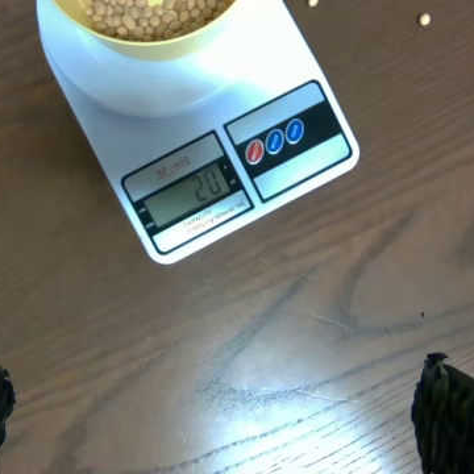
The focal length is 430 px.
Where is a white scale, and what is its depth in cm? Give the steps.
Position in the image: (215, 125)
Edges: (88, 140), (299, 32)
Apparent span = √((299 − 88)² + (140 − 32)²) = 237 px
Physical span ≈ 15.0 cm
Depth = focal length × physical span / apparent span = 430 × 15.0 / 237 = 27.2 cm
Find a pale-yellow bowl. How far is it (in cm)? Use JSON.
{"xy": [165, 50], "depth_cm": 22.3}
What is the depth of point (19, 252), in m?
0.28
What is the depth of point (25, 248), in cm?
28.5
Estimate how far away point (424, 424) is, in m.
0.10
